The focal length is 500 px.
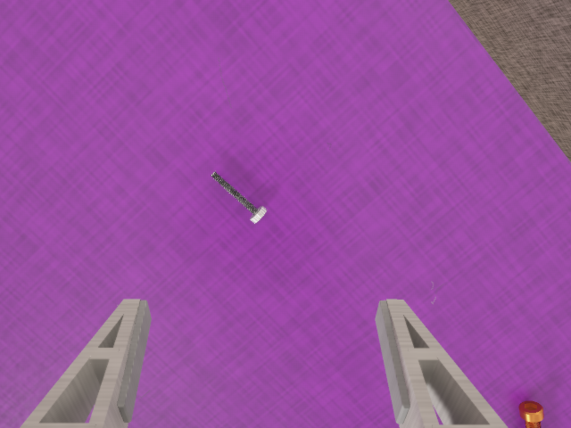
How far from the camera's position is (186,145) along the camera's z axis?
25.0 centimetres

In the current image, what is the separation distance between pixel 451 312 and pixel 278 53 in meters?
0.166

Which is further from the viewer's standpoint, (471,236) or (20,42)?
(471,236)

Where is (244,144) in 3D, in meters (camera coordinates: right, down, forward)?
(-0.021, -0.035, 0.252)

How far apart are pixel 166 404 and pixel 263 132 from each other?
0.163 meters

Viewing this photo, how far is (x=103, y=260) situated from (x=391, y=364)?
0.184 m

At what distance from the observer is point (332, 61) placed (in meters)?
0.246

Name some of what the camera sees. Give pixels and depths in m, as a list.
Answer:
- bolt (241, 199): 0.252 m

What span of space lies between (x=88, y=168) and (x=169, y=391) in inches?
5.21

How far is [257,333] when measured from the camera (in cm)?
27.7

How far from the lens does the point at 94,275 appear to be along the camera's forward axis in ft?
0.861

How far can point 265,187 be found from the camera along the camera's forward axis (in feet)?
0.847

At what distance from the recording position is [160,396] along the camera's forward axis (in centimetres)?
28.2

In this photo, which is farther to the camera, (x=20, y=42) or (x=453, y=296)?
(x=453, y=296)

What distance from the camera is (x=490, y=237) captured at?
274 millimetres

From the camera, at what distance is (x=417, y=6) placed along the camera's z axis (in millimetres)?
243

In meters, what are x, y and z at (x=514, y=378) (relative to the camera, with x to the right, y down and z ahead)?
(0.130, 0.094, 0.295)
